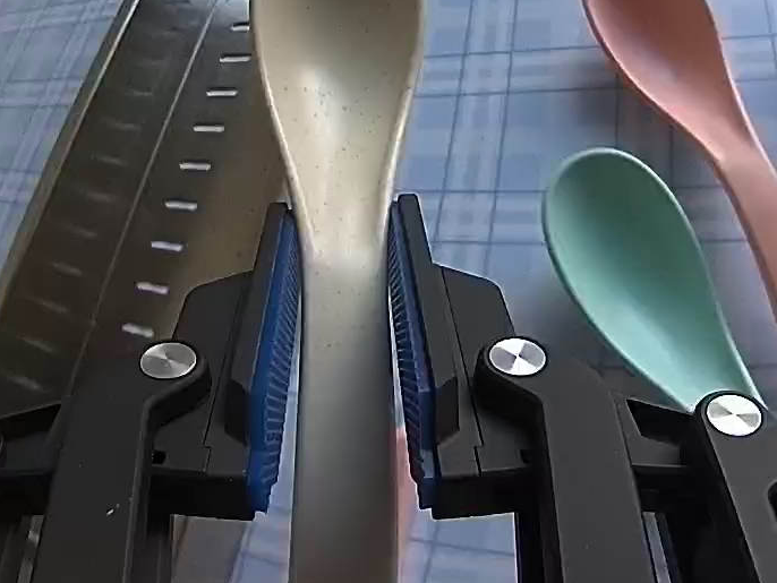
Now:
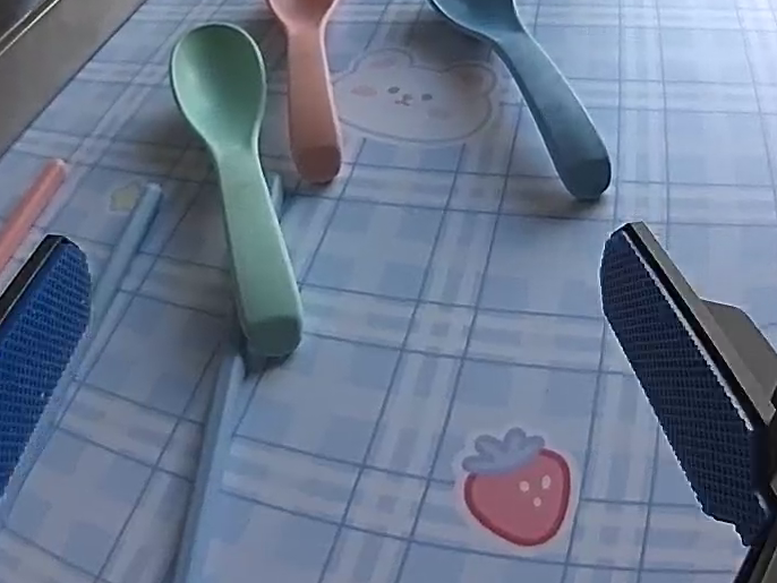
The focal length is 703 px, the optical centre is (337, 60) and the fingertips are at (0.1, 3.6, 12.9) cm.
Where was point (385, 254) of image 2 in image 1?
out of view
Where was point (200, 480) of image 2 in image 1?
out of view
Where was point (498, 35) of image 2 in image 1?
out of view
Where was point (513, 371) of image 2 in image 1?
out of view
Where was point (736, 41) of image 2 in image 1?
out of view
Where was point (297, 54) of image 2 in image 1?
[751, 204]
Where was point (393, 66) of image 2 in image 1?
out of view
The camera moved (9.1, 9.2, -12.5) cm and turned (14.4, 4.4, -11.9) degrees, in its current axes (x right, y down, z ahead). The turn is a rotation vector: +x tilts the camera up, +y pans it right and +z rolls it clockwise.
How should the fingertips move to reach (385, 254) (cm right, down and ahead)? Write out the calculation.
Match in image 1: out of view, so can't triangulate
Estimated depth ≈ 19.8 cm
Right of the camera = (x - centre x) · depth / focal length = (385 - 337) · 19.8 / 703 = 1.4 cm
Down from the camera = (y - centre y) · depth / focal length = (254 - 60) · 19.8 / 703 = 5.5 cm
Offset = (right, down, depth) - fingertips = (1.4, 5.5, 19.8) - (0.1, 3.6, 12.9) = (1.3, 1.9, 6.9) cm
Between the fingers? no
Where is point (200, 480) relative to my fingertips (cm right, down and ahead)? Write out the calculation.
Match in image 1: out of view, so can't triangulate
Estimated depth ≈ 14.4 cm
Right of the camera ≈ -3.3 cm
Down from the camera ≈ 10.1 cm
Offset = (right, down, depth) - fingertips = (-3.3, 10.1, 14.4) - (0.1, 3.6, 12.9) = (-3.4, 6.5, 1.5) cm
Between the fingers? no
